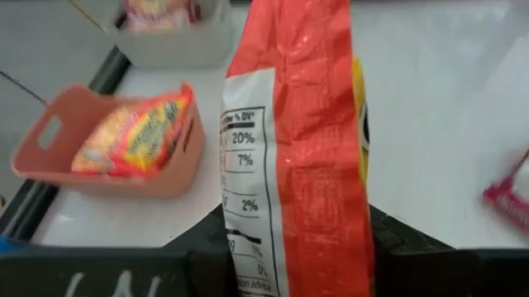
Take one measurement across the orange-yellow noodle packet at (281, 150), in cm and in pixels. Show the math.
Physical size ~ 3.3 cm
Edge pixels: (220, 157), (359, 143)
Size in the image = sqrt((359 - 220)**2 + (157 - 143)**2) = 140 px
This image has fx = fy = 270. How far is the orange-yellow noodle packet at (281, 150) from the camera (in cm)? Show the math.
Distance = focal length * physical size / size in the image = 270 * 3.3 / 140 = 6.4 cm
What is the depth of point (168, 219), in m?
0.328
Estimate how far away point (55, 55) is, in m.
2.068
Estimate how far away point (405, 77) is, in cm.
39.5
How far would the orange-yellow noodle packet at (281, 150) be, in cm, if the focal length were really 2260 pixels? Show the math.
Distance = focal length * physical size / size in the image = 2260 * 3.3 / 140 = 53.3 cm
